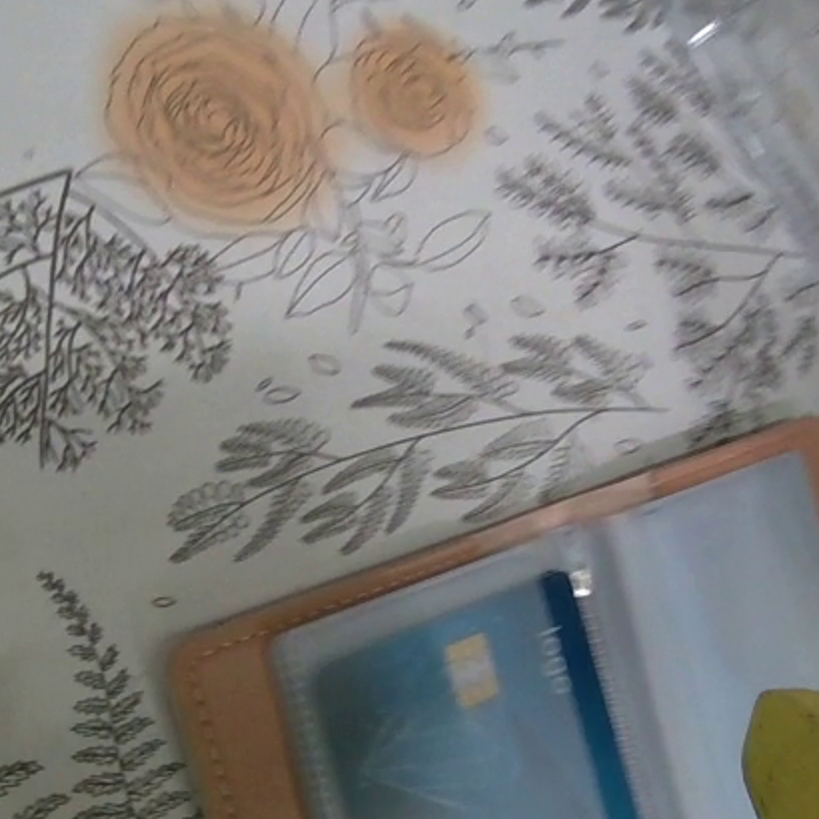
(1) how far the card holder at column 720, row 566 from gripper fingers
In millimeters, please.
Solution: 100 mm
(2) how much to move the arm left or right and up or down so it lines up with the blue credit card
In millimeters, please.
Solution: 21 mm right, 33 mm down
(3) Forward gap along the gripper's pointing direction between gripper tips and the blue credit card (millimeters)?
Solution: 25 mm
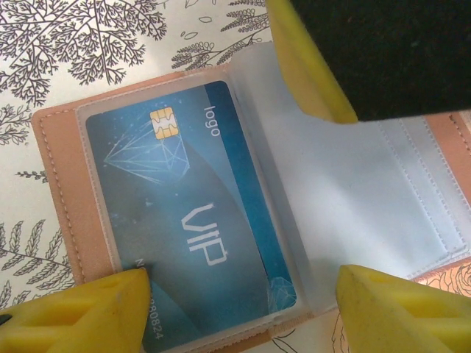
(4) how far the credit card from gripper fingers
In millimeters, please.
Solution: 29 mm
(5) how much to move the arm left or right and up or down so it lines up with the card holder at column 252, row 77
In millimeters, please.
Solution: 4 mm right, 59 mm up
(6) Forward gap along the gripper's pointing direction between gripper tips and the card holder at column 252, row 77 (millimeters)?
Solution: 42 mm
